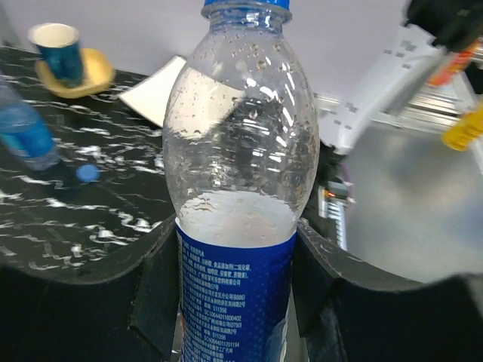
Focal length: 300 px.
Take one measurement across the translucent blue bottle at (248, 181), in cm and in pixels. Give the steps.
Physical span ≈ 5.5 cm
Edges: (167, 181), (313, 181)
Span in pixels = 313 - 167 = 146 px
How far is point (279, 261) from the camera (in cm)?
10.8
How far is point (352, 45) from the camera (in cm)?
67.8
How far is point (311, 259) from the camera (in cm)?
9.7
